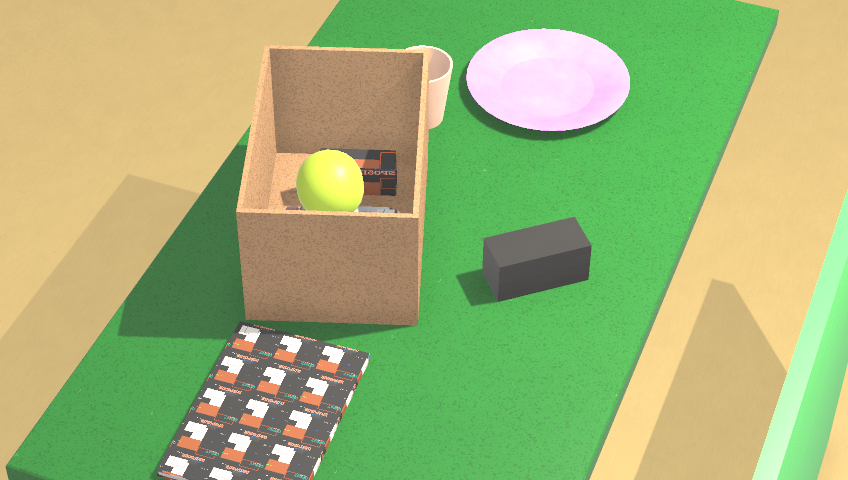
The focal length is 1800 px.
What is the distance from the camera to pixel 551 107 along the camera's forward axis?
2367 millimetres

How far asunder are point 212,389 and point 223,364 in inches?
1.52

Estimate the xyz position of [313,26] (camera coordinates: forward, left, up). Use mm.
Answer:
(3922, 241, 465)

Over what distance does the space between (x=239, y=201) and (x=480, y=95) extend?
1.622ft

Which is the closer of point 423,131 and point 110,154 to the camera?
point 423,131

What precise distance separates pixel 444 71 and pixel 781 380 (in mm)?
1144

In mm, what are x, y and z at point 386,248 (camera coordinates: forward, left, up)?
(2001, 42, -9)

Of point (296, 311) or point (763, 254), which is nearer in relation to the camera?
point (296, 311)

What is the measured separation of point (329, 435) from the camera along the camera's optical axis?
1951 millimetres

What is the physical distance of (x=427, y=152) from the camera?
7.431ft

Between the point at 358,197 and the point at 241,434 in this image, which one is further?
the point at 358,197

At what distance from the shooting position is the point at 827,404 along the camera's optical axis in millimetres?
2452

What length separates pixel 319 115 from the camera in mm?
2254

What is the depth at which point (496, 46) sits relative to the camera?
244.2 cm

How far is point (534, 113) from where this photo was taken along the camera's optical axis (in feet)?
7.736

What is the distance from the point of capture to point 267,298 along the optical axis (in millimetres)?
2064

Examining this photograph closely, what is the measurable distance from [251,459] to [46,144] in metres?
1.850
